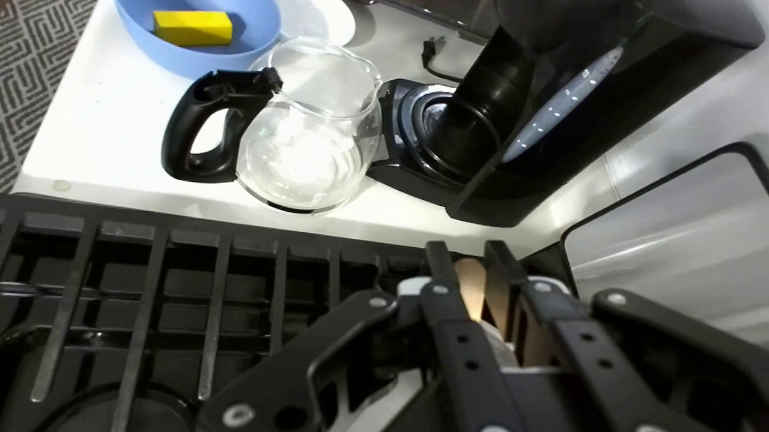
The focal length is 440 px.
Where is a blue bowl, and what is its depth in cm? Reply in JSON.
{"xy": [180, 60], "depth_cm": 46.4}
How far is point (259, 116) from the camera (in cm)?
39.2
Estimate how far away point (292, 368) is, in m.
0.095
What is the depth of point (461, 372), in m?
0.086
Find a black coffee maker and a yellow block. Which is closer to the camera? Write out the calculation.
Black coffee maker: at (558, 120), depth ≈ 40.7 cm
Yellow block: at (192, 26), depth ≈ 50.5 cm
Comparison: 40.7 < 50.5
Closer: black coffee maker
